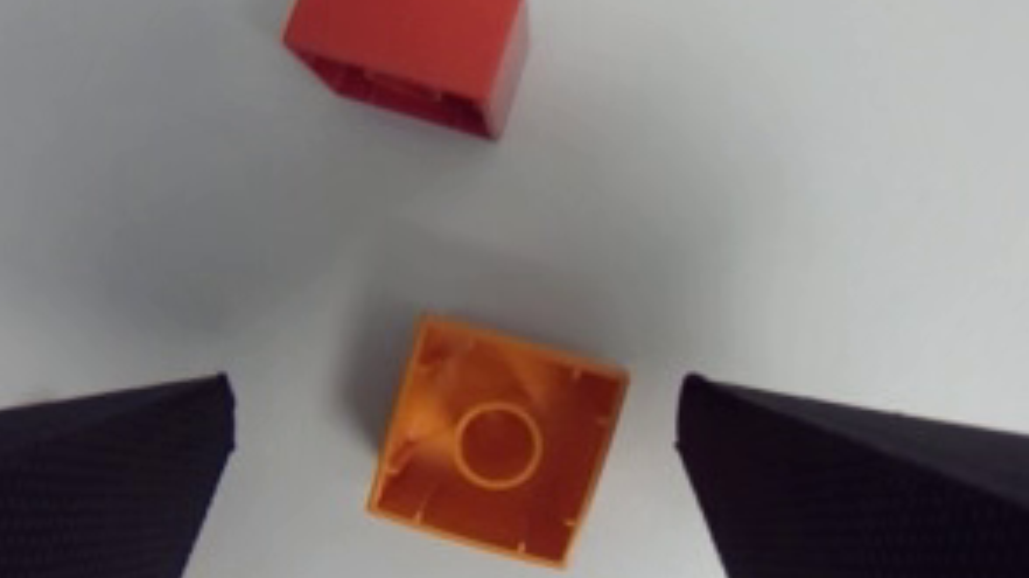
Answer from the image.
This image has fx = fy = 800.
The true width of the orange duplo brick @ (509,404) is 1.3 inches.
